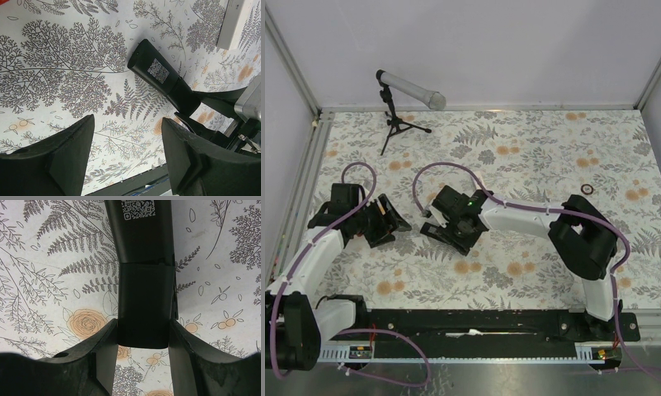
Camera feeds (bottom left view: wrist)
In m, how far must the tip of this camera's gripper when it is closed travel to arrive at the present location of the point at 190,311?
0.045

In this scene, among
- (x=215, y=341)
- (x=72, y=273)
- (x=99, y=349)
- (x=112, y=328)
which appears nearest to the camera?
(x=99, y=349)

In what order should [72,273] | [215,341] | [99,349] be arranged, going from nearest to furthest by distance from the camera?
[99,349]
[72,273]
[215,341]

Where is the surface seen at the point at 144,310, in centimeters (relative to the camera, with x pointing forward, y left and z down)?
(12.6, -1.0, 0.9)

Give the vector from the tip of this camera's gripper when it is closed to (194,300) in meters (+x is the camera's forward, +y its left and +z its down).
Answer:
(0.002, -0.045, -0.018)

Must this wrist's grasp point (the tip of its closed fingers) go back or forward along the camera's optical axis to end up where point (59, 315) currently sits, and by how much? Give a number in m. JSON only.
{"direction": "forward", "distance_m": 0.022}

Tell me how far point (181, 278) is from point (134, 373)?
0.131 m

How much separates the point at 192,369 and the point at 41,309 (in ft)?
0.482

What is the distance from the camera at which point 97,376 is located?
80 millimetres

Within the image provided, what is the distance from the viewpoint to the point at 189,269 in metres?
0.136

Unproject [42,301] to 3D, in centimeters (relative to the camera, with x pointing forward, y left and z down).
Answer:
(16.3, 7.8, 0.3)

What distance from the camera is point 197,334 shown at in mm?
170

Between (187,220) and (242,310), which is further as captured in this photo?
(242,310)

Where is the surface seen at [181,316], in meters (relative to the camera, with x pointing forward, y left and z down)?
(0.160, -0.047, 0.017)

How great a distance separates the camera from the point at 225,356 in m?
0.064

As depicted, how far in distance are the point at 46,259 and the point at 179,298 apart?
11.2cm

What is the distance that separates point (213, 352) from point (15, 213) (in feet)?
0.487

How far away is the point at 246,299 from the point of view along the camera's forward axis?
0.477 ft

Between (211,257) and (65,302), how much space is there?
5.05 inches

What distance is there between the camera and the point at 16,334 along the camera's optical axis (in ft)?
0.615

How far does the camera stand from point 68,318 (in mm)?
171

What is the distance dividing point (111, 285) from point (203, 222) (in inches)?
3.29

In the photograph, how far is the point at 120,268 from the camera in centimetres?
12.1

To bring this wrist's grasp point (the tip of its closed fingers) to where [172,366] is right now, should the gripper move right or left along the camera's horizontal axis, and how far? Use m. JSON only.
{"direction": "right", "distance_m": 0.018}

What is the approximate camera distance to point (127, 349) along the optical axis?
188mm

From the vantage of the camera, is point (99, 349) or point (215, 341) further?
point (215, 341)
